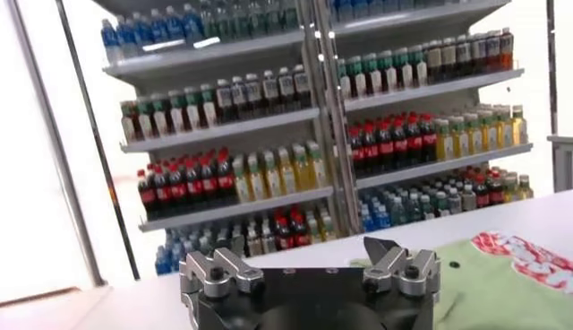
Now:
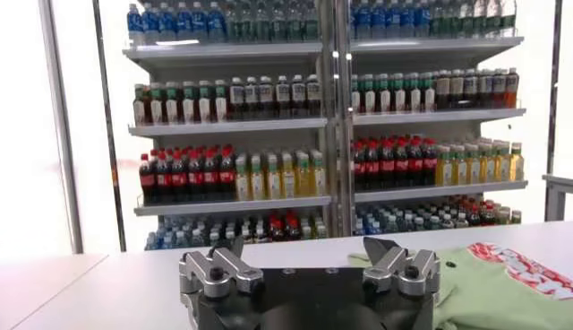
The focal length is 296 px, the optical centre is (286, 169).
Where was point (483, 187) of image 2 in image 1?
[488, 156]
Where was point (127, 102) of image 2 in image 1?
[116, 121]
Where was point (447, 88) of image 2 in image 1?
[439, 59]
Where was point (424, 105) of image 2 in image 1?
[417, 80]
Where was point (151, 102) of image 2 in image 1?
[139, 117]
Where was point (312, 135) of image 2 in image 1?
[307, 127]
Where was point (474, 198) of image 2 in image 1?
[479, 167]
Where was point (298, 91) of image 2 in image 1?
[286, 84]
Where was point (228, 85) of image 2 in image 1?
[214, 89]
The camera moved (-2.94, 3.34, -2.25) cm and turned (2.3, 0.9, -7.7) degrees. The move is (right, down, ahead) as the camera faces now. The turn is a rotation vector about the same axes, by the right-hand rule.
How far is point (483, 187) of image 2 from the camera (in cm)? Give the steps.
In image 1: (488, 156)
Lens distortion: small
With the camera's turn undone = (488, 156) rotated by (-2.3, -0.9, 7.7) degrees = (481, 195)
Parallax in y = 195 − 187 = 8 px, too small to triangulate
Depth by eye ≈ 139.6 cm
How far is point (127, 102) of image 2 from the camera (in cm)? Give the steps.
In image 1: (116, 121)
Lens distortion: small
With the camera's turn undone = (116, 121) rotated by (-2.3, -0.9, 7.7) degrees = (118, 110)
Parallax in x = 118 − 127 = -9 px, too small to triangulate
Depth by eye ≈ 175.6 cm
